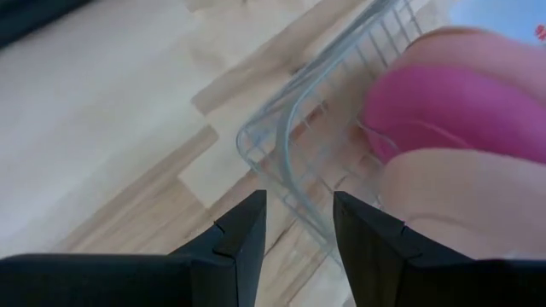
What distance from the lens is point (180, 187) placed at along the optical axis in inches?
9.66

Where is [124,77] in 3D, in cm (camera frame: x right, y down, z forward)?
(-12.0, -6.3, 21.8)

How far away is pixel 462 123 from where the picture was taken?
0.210 meters

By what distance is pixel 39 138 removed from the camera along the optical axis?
0.640 ft

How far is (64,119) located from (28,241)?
0.298 ft

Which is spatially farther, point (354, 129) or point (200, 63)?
point (354, 129)

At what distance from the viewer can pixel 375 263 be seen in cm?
7.1

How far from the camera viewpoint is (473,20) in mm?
325

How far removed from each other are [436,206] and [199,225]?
19.5cm

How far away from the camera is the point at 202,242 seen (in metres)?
0.065

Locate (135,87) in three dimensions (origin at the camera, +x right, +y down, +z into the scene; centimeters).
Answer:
(-11.4, -5.6, 22.2)

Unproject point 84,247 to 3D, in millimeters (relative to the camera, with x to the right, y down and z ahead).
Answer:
(-149, 71, 213)

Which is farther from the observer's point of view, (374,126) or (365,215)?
(374,126)

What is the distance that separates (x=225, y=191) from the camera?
10.49 inches

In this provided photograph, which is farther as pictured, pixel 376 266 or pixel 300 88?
pixel 300 88

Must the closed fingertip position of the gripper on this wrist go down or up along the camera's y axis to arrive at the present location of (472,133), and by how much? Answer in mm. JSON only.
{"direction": "up", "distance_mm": 36}

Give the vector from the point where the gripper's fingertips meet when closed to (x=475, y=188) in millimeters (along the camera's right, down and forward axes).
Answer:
(115, 1, 61)

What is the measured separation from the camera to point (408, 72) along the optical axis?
0.771ft

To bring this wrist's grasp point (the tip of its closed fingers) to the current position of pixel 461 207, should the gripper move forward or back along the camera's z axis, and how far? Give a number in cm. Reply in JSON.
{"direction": "forward", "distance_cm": 6.4}

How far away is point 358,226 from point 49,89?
0.230 m

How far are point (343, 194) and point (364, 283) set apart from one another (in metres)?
0.032

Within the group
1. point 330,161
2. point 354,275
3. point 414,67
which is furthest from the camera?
point 330,161

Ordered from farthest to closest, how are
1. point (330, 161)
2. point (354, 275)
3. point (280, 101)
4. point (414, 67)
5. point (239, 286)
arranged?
point (330, 161) → point (280, 101) → point (414, 67) → point (354, 275) → point (239, 286)

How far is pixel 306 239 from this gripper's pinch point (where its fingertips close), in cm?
22.3

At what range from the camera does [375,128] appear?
0.976ft

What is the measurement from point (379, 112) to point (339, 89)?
0.208 ft

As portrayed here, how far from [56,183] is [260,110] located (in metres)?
0.177
